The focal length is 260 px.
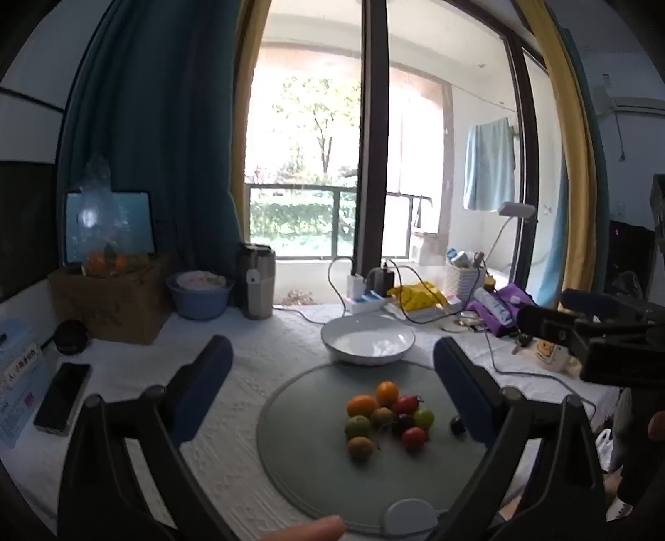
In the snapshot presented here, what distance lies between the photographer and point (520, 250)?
0.952 meters

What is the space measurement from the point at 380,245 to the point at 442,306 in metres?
0.252

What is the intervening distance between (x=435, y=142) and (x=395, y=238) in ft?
3.356

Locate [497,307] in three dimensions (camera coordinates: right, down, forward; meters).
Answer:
(0.407, 0.095, 0.517)

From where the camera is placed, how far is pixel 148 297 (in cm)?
38.3

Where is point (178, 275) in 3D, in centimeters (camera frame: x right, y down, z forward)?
(-36.0, 1.7, 52.6)

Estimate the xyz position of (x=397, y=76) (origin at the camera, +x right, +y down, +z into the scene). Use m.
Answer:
(0.544, -1.560, 1.592)

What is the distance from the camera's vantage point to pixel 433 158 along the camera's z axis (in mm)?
2090

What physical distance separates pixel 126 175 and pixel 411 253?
2368 millimetres

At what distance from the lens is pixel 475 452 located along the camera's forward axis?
0.686 ft

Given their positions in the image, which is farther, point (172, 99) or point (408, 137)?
point (408, 137)

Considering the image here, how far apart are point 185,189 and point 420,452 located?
689mm

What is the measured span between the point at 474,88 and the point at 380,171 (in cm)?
195.3

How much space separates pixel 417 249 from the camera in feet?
7.617

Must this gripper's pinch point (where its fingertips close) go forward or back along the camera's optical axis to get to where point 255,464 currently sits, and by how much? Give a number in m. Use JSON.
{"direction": "forward", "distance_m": 0.077}

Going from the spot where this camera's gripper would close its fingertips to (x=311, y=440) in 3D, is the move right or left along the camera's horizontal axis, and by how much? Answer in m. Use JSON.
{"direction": "left", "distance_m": 0.022}

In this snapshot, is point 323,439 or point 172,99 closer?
point 323,439

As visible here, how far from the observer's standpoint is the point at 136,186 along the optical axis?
472 millimetres

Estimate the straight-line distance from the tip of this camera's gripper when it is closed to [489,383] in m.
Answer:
0.082

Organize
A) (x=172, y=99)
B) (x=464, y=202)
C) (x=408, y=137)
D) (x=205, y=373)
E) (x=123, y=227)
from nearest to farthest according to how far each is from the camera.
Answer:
(x=205, y=373) → (x=123, y=227) → (x=172, y=99) → (x=464, y=202) → (x=408, y=137)

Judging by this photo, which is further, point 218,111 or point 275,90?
point 275,90

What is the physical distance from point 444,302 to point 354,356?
0.348 metres

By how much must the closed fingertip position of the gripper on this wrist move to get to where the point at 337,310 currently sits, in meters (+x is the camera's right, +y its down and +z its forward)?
(0.018, 0.073, 0.514)

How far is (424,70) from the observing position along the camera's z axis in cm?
156.4

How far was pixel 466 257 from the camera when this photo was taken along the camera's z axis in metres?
0.637

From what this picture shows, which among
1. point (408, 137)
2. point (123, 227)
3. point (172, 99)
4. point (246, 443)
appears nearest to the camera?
point (246, 443)

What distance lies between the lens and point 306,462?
21.8 cm
